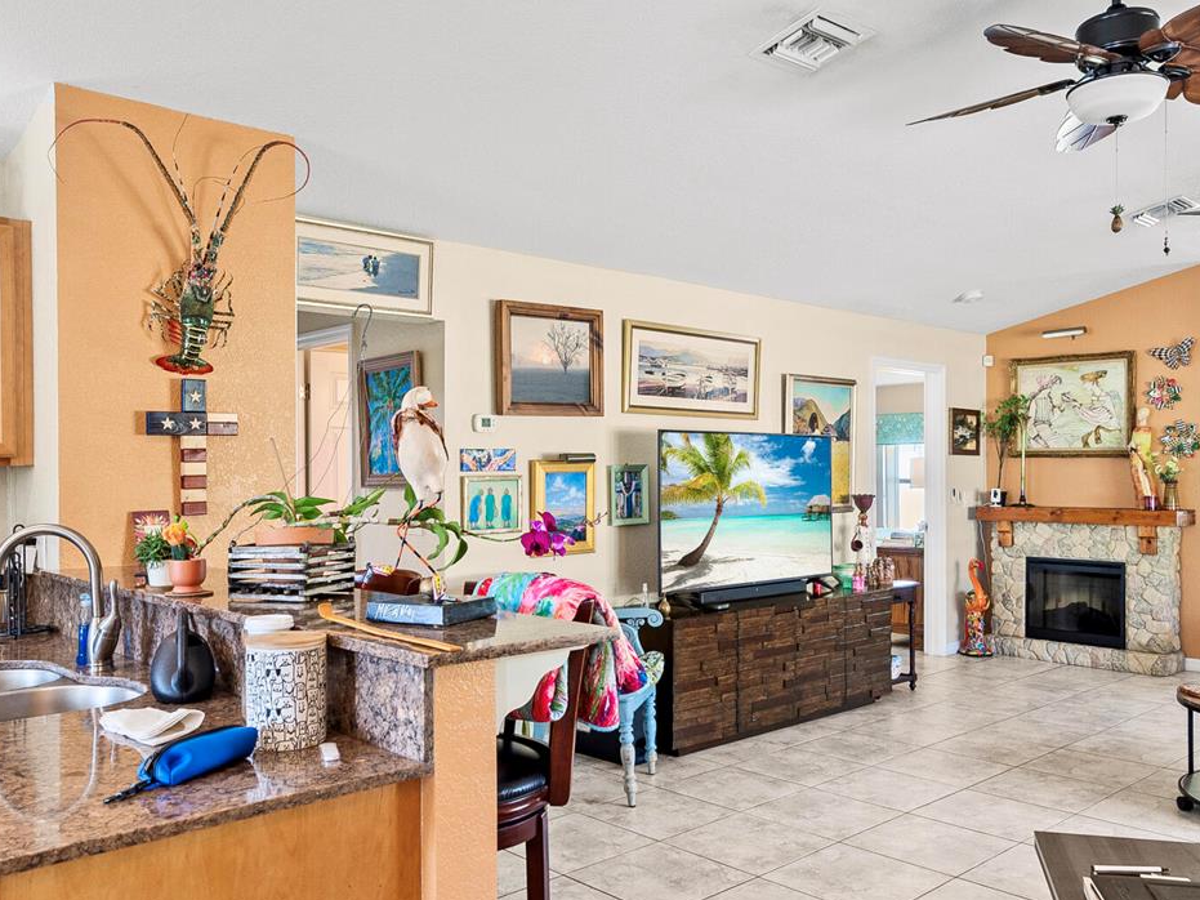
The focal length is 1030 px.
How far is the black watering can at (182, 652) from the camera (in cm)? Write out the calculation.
Endpoints: (182, 612), (182, 704)
True span ~ 18.4 cm
Span in pixels = 704 - 612 = 92 px
Depth = focal length * true span / span in pixels = 1030 * 18.4 / 92 = 206.0 cm
